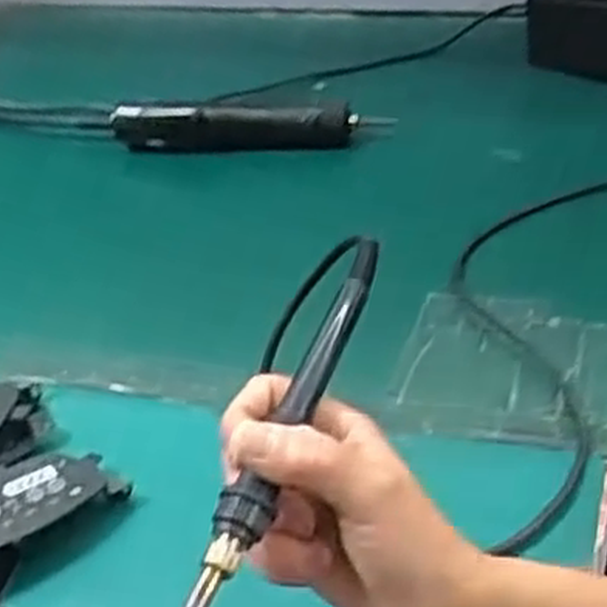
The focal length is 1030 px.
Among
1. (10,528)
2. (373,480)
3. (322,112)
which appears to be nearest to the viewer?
(373,480)

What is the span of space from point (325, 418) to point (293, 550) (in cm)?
5.1

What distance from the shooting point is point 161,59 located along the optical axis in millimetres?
1077

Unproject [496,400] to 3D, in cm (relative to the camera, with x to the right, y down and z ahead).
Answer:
(11.0, 5.5, 58.4)

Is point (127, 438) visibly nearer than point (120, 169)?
Yes

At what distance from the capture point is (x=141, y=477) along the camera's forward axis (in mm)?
571

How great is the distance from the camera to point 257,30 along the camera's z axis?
3.425 feet

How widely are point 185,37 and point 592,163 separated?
0.484m

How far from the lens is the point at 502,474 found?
529 mm

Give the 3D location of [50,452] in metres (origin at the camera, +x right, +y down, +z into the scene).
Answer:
(-0.140, 0.083, 0.583)

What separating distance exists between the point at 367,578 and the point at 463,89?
609 millimetres

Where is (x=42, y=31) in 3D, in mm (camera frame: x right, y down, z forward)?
(-273, -286, 1092)

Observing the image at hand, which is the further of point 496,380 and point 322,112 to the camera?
point 322,112

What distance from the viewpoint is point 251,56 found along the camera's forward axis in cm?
104.9

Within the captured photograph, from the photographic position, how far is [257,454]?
36.7 centimetres

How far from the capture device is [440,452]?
551 mm

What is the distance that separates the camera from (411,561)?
14.84 inches

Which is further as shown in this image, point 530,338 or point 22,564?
point 530,338

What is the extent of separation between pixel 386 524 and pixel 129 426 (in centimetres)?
25.8

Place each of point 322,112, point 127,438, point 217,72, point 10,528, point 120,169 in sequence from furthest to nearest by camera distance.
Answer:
point 217,72
point 120,169
point 322,112
point 127,438
point 10,528

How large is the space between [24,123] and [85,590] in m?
0.527

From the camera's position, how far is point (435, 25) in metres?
0.971

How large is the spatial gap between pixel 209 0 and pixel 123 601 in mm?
1081
